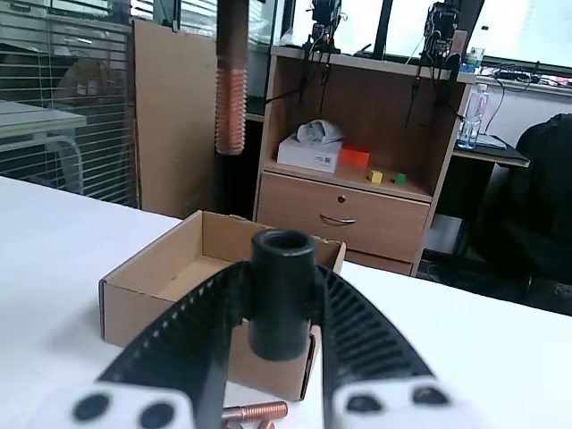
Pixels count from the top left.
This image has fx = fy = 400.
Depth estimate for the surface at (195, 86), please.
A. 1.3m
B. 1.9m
A. 1.3m
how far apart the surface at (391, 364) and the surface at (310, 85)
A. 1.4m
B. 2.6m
A. 1.4m
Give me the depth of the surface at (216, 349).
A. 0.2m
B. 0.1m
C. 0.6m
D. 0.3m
B. 0.1m
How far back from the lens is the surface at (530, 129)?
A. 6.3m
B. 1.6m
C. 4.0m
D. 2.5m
B. 1.6m
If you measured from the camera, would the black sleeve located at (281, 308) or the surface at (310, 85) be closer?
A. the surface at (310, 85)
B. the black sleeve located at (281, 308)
B. the black sleeve located at (281, 308)
